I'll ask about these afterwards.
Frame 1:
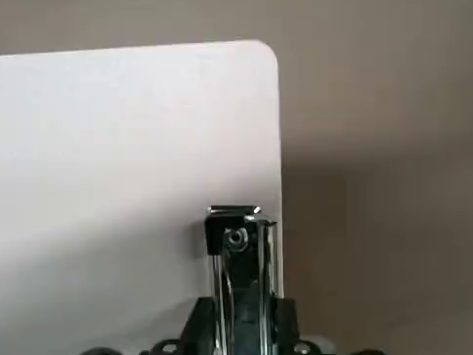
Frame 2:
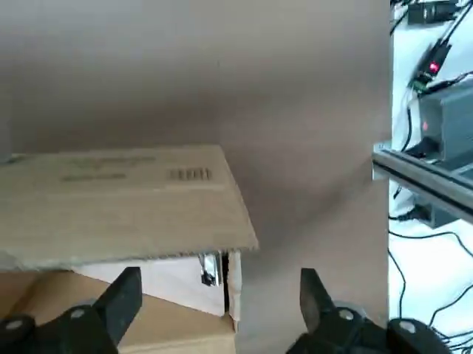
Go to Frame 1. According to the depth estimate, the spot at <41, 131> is 19.0 cm from the camera.
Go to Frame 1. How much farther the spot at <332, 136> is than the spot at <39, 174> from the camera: 28.2 cm.
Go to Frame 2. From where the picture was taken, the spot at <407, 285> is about 70.1 cm away.
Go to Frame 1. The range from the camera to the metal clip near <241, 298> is 14.9 cm.
